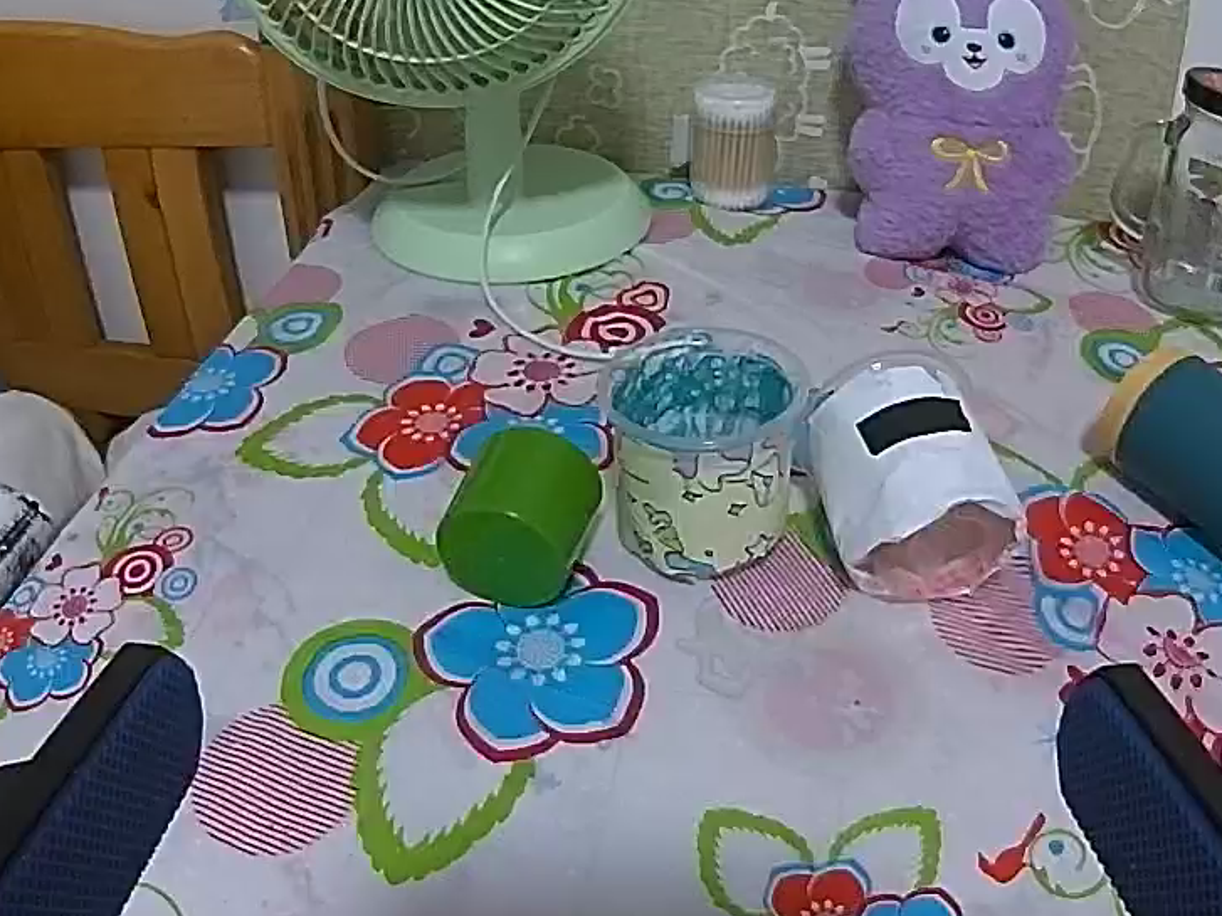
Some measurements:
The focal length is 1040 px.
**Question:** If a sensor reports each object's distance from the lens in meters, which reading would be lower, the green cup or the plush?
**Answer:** the green cup

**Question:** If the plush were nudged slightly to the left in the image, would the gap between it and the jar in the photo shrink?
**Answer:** no

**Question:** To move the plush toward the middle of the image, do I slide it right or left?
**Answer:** left

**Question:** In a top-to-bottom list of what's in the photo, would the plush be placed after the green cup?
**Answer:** no

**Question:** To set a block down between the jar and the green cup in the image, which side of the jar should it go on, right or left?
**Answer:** left

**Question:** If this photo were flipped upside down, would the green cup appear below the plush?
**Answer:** no

